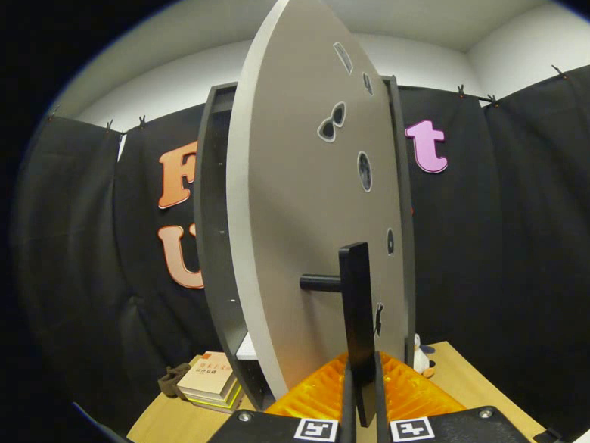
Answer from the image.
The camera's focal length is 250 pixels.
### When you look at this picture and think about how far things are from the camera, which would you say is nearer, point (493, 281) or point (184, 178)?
Point (493, 281).

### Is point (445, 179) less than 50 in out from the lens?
Yes.

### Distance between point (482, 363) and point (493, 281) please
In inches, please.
19.0 in.

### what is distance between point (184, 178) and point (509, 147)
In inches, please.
54.1 in.

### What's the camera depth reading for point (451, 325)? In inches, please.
30.8 in.

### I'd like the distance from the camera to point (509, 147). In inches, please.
27.4 in.

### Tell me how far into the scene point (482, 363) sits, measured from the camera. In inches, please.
28.1 in.

